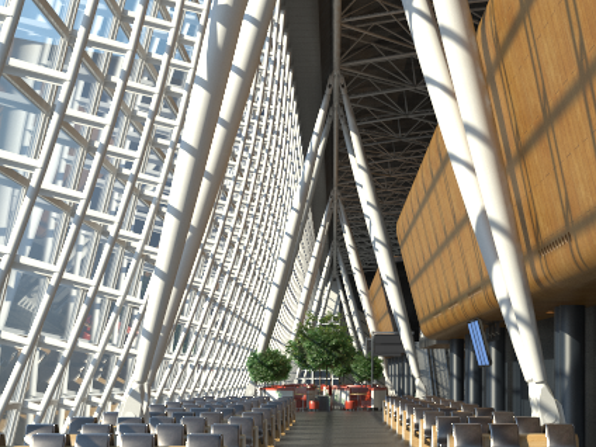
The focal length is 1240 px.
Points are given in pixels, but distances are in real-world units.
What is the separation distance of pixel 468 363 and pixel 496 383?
6.20 meters

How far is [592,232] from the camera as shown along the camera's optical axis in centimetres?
1727

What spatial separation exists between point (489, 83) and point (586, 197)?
18.9 ft

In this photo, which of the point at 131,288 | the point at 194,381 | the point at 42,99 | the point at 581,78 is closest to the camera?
the point at 581,78

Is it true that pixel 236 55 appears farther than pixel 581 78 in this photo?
Yes

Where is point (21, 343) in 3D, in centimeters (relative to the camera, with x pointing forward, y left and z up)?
(1784, 398, -174)

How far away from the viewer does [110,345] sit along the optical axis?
27445mm

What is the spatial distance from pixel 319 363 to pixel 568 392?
29.5 m

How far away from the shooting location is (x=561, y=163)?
59.8 ft

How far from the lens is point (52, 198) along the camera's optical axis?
765 inches

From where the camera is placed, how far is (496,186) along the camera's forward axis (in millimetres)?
21903

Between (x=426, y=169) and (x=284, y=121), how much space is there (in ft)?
44.9

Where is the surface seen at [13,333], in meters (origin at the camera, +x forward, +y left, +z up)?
(19.15, 4.40, -1.71)

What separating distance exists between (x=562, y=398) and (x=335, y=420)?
17.5 metres

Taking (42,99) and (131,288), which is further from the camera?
(131,288)

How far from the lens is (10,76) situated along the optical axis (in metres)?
16.1

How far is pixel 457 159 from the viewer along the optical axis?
24.6m

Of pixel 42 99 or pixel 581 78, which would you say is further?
pixel 42 99

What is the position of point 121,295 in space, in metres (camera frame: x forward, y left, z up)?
(23.24, 3.30, -1.37)

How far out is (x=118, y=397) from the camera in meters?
28.5

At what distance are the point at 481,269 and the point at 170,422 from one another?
10.8 m

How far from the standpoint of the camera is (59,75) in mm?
15527

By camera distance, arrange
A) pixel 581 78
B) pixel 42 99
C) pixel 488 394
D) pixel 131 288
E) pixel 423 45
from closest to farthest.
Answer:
pixel 581 78, pixel 42 99, pixel 423 45, pixel 131 288, pixel 488 394
